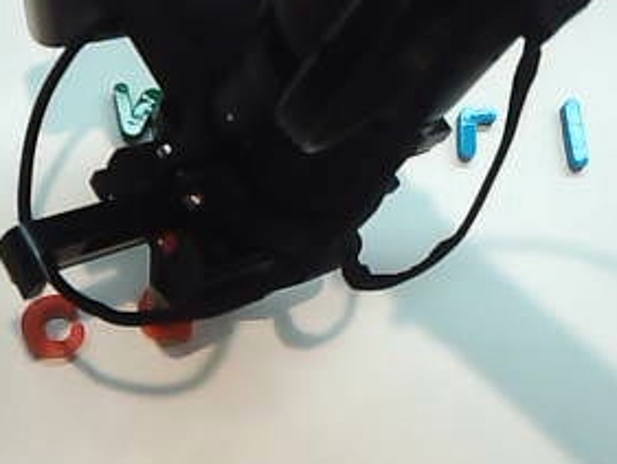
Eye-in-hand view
[INFO] camera depth of point <62, 1>: 30.9 centimeters
[INFO] viewer distance to point <266, 251>: 30.0 centimeters
[INFO] depth to point <93, 377>: 37.6 centimeters
[INFO] point <400, 423> range from camera: 38.9 centimeters
[INFO] point <214, 445> depth (from camera): 37.4 centimeters
[INFO] range point <266, 251> to point <214, 445>: 10.8 centimeters
[INFO] point <163, 390> depth: 37.8 centimeters
